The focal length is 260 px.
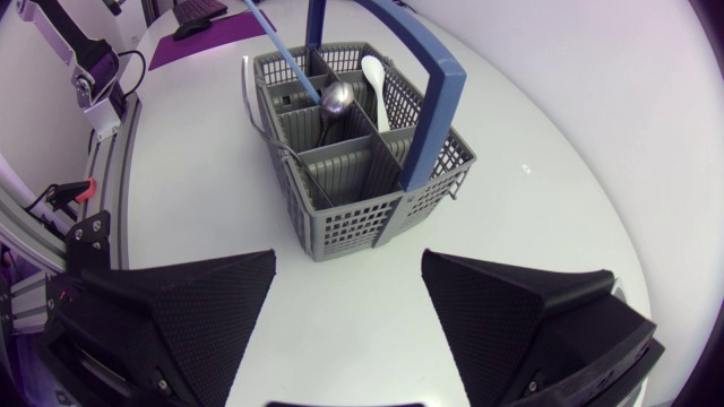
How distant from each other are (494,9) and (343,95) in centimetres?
66.6

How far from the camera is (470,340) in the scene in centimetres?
6.4

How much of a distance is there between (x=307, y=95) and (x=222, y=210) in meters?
0.164

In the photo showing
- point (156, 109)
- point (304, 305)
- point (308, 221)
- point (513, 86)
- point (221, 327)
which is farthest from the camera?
point (513, 86)

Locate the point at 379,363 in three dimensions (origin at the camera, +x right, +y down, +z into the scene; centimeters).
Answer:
(2.7, 16.8, 20.8)

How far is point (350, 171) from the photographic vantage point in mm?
224

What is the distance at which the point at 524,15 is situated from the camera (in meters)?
0.440

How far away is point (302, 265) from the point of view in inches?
10.04

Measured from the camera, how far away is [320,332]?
0.220 m

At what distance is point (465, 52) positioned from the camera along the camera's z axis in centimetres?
62.1

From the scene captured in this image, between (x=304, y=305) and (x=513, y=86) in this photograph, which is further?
(x=513, y=86)

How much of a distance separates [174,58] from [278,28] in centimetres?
28.3

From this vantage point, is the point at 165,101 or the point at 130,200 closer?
the point at 130,200

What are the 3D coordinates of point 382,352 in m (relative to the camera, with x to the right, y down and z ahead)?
(0.030, 0.158, 0.215)

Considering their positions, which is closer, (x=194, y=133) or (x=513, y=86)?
(x=194, y=133)

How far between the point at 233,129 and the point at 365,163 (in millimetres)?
235

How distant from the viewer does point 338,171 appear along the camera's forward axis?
220 millimetres

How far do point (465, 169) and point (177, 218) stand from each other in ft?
1.046

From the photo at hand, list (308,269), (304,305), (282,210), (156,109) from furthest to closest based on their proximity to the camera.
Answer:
(156,109), (282,210), (308,269), (304,305)

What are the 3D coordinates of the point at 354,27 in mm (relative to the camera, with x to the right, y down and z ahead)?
(8, -445, 603)

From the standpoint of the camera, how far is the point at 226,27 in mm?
564

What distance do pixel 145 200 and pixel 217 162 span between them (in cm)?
12.0

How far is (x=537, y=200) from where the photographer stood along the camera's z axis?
13.59 inches
